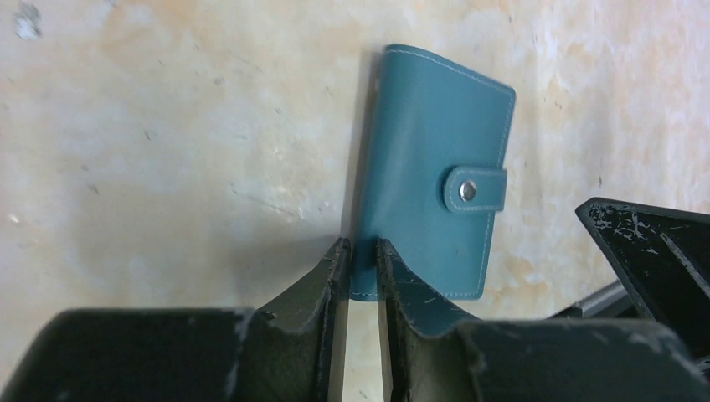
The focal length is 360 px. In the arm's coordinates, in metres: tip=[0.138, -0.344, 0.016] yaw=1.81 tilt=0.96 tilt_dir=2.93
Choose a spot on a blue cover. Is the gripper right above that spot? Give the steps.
Blue cover: at (442, 117)
Where the gripper would land: (361, 248)
Offset right in the picture ≈ 0.035 m
Offset up in the picture ≈ 0.055 m
Picture right, in the arm's axes = (cos(yaw), sin(yaw)) = (cos(1.81), sin(1.81)) = (-0.237, 0.972)
Picture up, in the arm's axes = (-sin(yaw), cos(yaw)) = (-0.972, -0.237)
Move = offset right × picture right + offset up × picture up = 0.035 × (-0.237, 0.972) + 0.055 × (-0.972, -0.237) = (-0.062, 0.021) m
Goal = tip + move = (0.138, -0.344) + (-0.062, 0.021) = (0.076, -0.323) m
Distance to move = √((-0.062)² + 0.021²) = 0.065 m
Lined up (within 0.02 m)? 0.065 ≥ 0.02, so no
